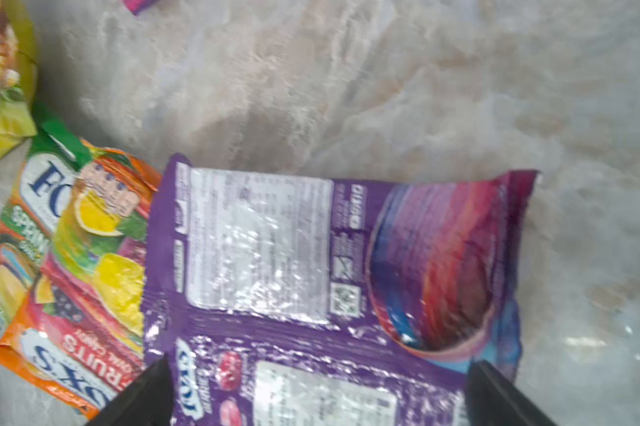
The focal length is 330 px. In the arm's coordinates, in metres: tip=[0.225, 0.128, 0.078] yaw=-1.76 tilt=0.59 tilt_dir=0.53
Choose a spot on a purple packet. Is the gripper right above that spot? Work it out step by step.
Purple packet: pixel (334, 263)
Going straight down, the gripper lands at: (353, 327)
Gap right in the picture ≈ -0.007 m
Gap up in the picture ≈ 0.023 m
Picture right, in the arm's axes = (cos(yaw), sin(yaw)) = (cos(-1.76), sin(-1.76)) = (-0.188, -0.982)
Picture up, in the arm's axes = (-sin(yaw), cos(yaw)) = (0.982, -0.188)
Move = gap right * picture right + gap up * picture up = -0.007 * (-0.188, -0.982) + 0.023 * (0.982, -0.188) = (0.024, 0.003) m
New position = tip + move = (0.225, 0.128) + (0.024, 0.003) = (0.249, 0.131) m
Length of the move = sqrt(0.024^2 + 0.003^2) = 0.024 m
Lined up (within 0.02 m)? 0.024 >= 0.02, so no
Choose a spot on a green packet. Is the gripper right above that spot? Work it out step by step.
Green packet: pixel (22, 223)
Going straight down, the gripper lands at: (353, 327)
Gap right in the picture ≈ -0.222 m
Gap up in the picture ≈ 0.027 m
Picture right, in the arm's axes = (cos(yaw), sin(yaw)) = (cos(-1.76), sin(-1.76)) = (-0.188, -0.982)
Picture up, in the arm's axes = (-sin(yaw), cos(yaw)) = (0.982, -0.188)
Move = gap right * picture right + gap up * picture up = -0.222 * (-0.188, -0.982) + 0.027 * (0.982, -0.188) = (0.068, 0.213) m
New position = tip + move = (0.225, 0.128) + (0.068, 0.213) = (0.293, 0.341) m
Length of the move = sqrt(0.068^2 + 0.213^2) = 0.224 m
Lined up (within 0.02 m)? 0.224 >= 0.02, so no
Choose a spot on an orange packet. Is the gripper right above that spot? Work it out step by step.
Orange packet: pixel (78, 344)
Going straight down, the gripper lands at: (353, 327)
Gap right in the picture ≈ -0.150 m
Gap up in the picture ≈ -0.030 m
Picture right, in the arm's axes = (cos(yaw), sin(yaw)) = (cos(-1.76), sin(-1.76)) = (-0.188, -0.982)
Picture up, in the arm's axes = (-sin(yaw), cos(yaw)) = (0.982, -0.188)
Move = gap right * picture right + gap up * picture up = -0.150 * (-0.188, -0.982) + (-0.030) * (0.982, -0.188) = (-0.001, 0.153) m
New position = tip + move = (0.225, 0.128) + (-0.001, 0.153) = (0.224, 0.281) m
Length of the move = sqrt((-0.001)^2 + 0.153^2) = 0.153 m
Lined up (within 0.02 m)? 0.153 >= 0.02, so no
